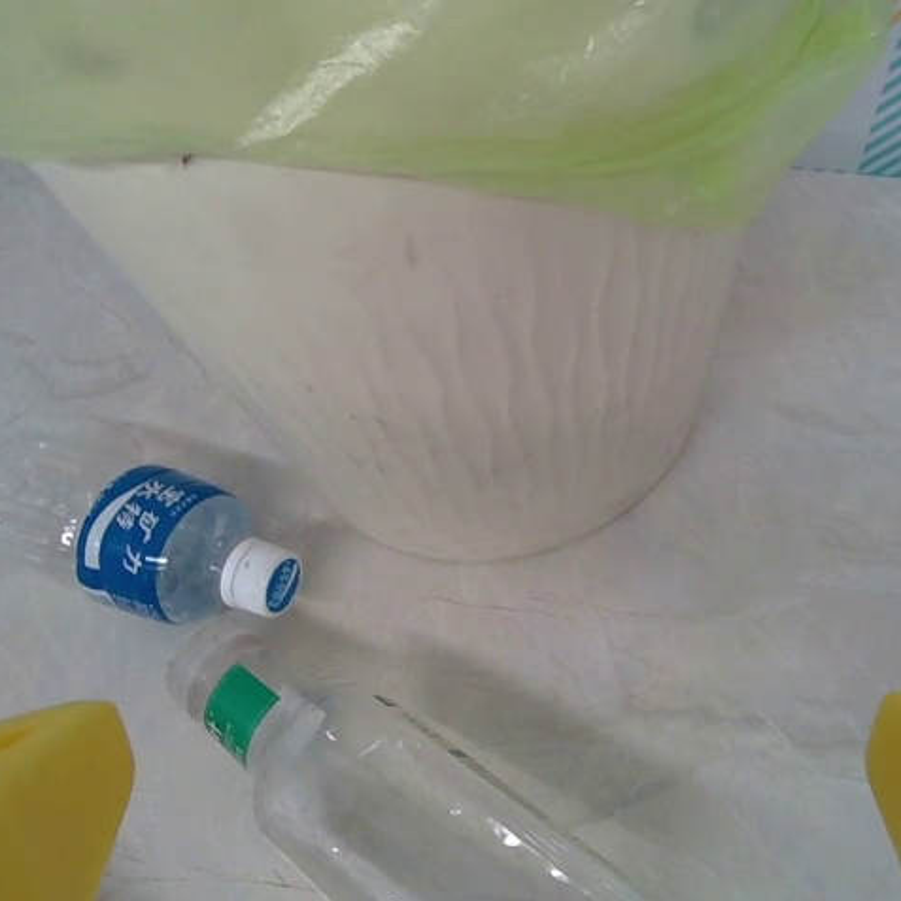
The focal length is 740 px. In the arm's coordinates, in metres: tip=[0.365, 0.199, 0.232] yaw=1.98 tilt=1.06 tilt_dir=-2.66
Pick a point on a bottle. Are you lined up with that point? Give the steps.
Bottle: at (159, 543)
Spot straight below the gripper: (571, 880)
Error right in the picture ≈ -0.159 m
Error up in the picture ≈ 0.120 m
Picture right, in the arm's axes = (cos(yaw), sin(yaw)) = (cos(1.98), sin(1.98)) = (-0.398, 0.917)
Picture up, in the arm's axes = (-sin(yaw), cos(yaw)) = (-0.917, -0.398)
Move = error right × picture right + error up × picture up = -0.159 × (-0.398, 0.917) + 0.120 × (-0.917, -0.398) = (-0.047, -0.194) m
Goal = tip + move = (0.365, 0.199) + (-0.047, -0.194) = (0.318, 0.005) m
Length of the move = √((-0.047)² + (-0.194)²) = 0.200 m
Lined up (within 0.02 m)? 0.200 ≥ 0.02, so no
